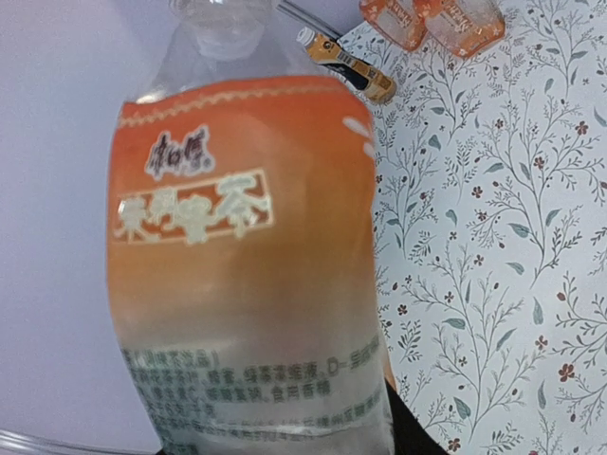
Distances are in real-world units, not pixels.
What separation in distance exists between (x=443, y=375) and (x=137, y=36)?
84.6 cm

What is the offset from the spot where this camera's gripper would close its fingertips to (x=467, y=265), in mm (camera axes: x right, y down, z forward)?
(214, 3, 283)

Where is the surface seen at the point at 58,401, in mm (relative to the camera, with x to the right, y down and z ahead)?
(-468, 344, 436)

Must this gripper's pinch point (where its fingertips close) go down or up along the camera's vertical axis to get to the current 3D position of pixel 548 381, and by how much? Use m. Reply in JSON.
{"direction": "down", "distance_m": 0.116}

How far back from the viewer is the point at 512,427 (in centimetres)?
25.6

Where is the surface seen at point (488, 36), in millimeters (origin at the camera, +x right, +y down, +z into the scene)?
(294, -292, 387)

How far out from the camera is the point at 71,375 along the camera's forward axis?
0.462 m

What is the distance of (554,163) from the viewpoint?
0.301 metres

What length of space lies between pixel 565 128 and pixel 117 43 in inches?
32.01

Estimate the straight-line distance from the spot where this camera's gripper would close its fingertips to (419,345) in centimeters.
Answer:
36.5

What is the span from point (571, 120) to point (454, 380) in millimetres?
355

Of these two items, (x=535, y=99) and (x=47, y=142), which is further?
(x=47, y=142)

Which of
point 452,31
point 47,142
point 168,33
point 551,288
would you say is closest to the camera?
point 551,288

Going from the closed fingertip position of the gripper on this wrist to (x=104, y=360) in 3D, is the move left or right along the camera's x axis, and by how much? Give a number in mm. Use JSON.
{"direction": "left", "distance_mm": 376}

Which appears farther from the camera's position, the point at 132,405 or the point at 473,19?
the point at 132,405

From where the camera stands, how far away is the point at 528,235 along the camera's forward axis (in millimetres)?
315

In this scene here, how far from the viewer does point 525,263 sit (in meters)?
0.310

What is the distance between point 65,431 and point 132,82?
73.0cm

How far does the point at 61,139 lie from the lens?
488 mm

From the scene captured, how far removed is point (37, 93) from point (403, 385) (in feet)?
2.698

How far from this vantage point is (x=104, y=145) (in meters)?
0.538

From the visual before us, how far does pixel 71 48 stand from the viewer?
1.610ft

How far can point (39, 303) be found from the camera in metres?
0.447

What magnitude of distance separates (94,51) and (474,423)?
90.7cm

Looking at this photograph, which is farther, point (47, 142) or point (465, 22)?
point (47, 142)

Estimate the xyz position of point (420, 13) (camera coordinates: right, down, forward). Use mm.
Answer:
(179, -313, 390)

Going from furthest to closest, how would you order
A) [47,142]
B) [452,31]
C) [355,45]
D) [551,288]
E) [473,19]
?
[355,45] > [47,142] > [452,31] > [473,19] > [551,288]
